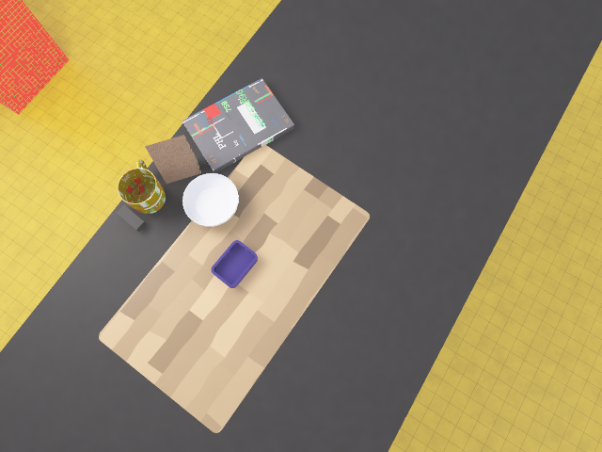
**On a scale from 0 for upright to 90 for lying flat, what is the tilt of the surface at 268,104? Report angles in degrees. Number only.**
90

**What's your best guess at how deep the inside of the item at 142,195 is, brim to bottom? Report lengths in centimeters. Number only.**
7.4

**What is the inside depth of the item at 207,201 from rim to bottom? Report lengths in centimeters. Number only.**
3.1

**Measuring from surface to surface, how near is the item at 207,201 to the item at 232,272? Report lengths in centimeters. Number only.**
4.5

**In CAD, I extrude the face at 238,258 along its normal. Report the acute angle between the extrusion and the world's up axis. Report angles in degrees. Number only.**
0

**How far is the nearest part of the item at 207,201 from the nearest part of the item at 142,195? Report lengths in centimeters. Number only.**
4.7

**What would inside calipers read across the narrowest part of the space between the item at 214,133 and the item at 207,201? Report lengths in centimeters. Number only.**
1.8

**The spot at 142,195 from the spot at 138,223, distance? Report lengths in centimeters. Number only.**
7.2

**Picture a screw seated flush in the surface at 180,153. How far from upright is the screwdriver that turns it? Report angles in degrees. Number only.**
73

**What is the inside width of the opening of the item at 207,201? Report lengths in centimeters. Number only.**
11.9

